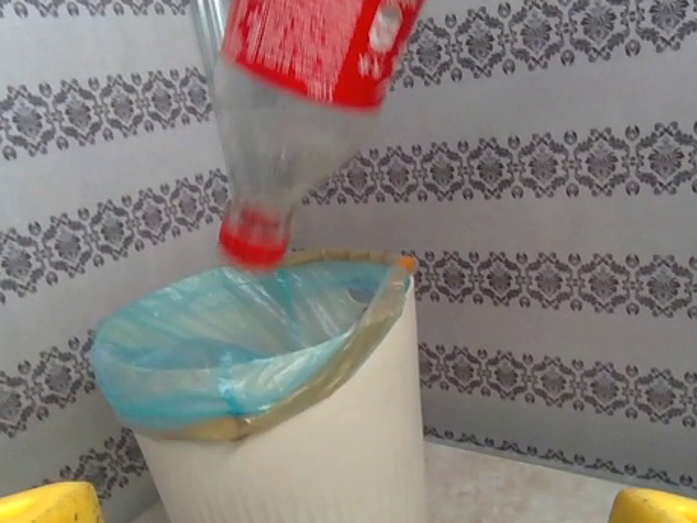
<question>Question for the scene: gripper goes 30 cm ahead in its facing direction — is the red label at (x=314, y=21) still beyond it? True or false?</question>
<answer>False.</answer>
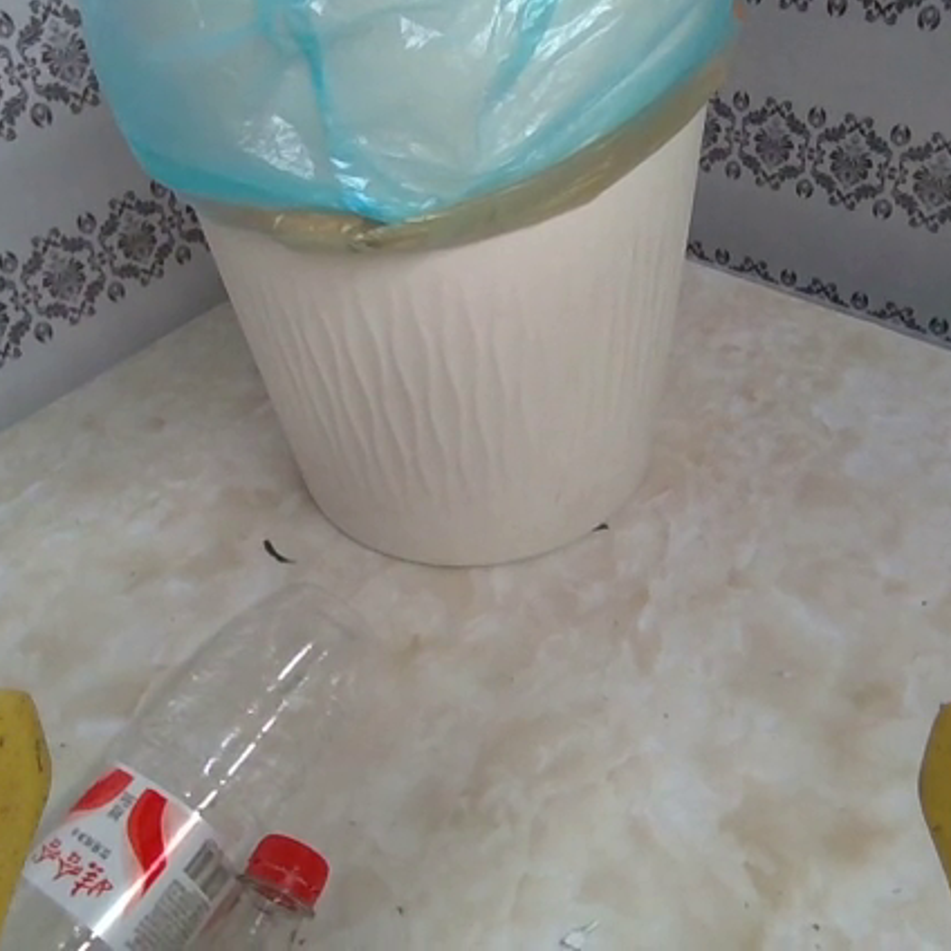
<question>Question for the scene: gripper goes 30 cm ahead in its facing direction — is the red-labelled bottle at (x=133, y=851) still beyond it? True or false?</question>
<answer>False.</answer>
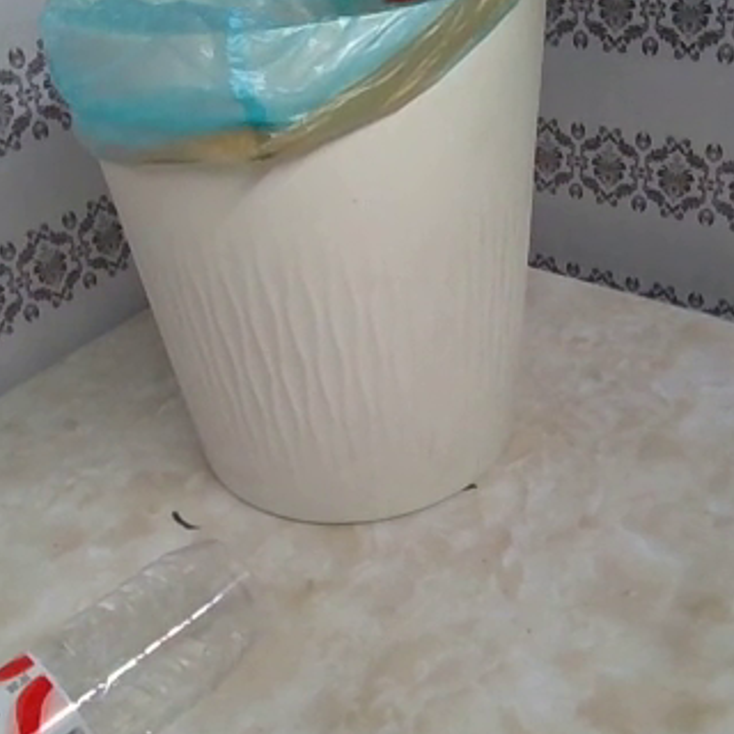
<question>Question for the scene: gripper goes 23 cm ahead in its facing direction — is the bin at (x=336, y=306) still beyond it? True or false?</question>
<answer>True.</answer>
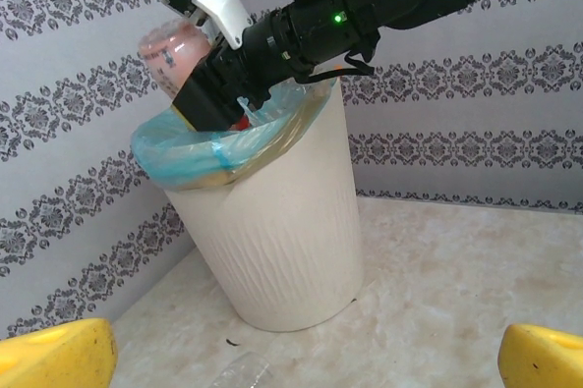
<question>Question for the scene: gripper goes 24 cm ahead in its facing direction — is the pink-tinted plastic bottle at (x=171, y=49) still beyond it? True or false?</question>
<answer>True.</answer>
